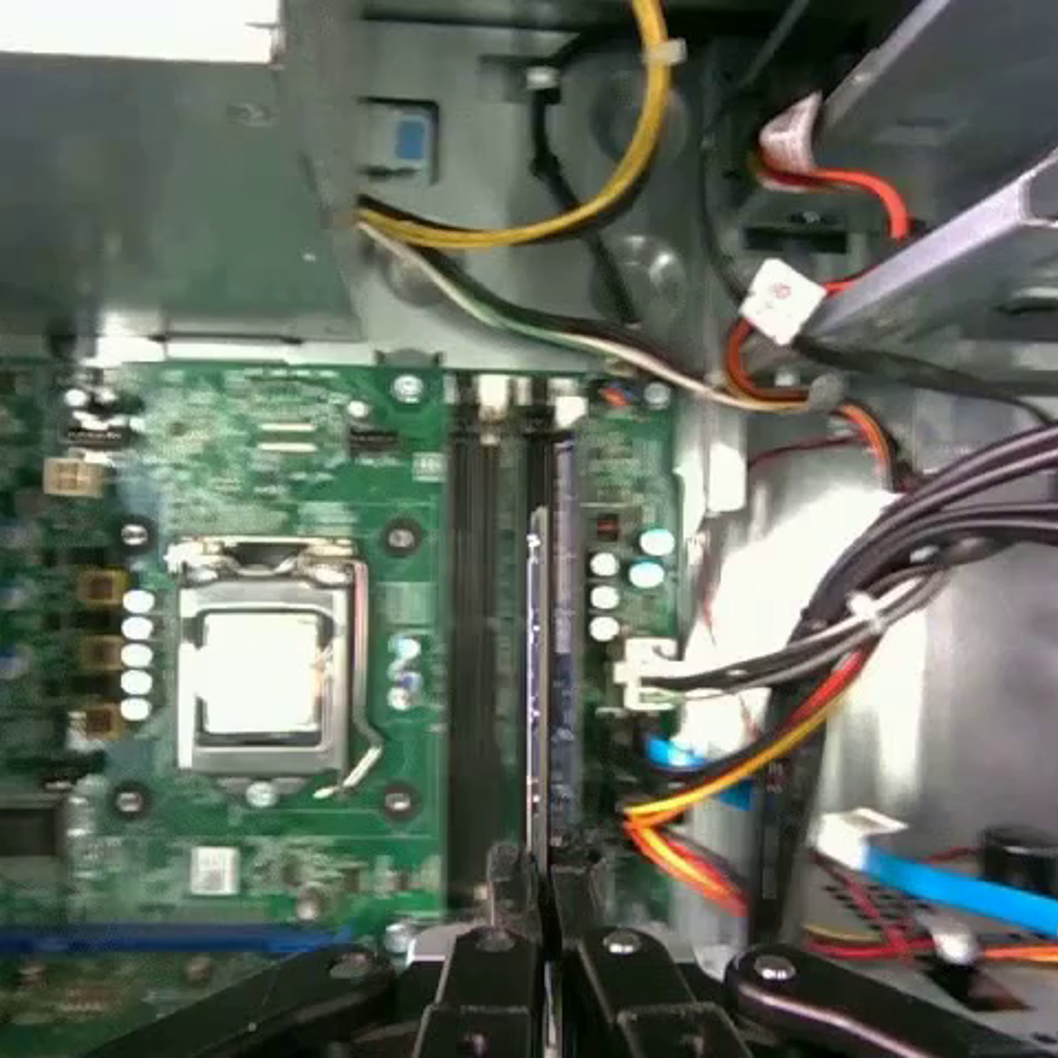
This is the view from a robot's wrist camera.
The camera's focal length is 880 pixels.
What would you say the width of the processor socket at pixel (274, 649) is?
1: 3.3 centimetres 2: 7.9 centimetres 3: 5.1 centimetres
3: 5.1 centimetres
